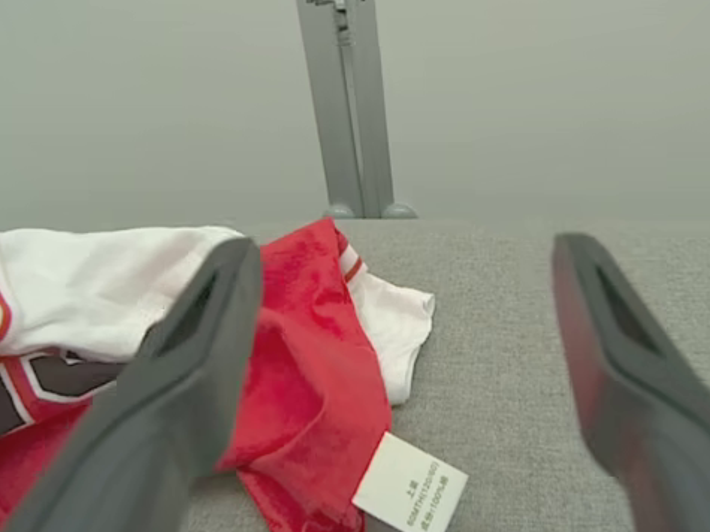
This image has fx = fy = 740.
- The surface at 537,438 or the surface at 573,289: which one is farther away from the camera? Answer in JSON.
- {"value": "surface at 537,438"}
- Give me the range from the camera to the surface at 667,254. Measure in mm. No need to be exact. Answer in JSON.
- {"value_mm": 428}
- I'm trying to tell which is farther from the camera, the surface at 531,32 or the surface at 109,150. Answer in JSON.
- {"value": "surface at 109,150"}
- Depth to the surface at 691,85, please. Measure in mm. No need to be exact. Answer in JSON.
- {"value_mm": 695}
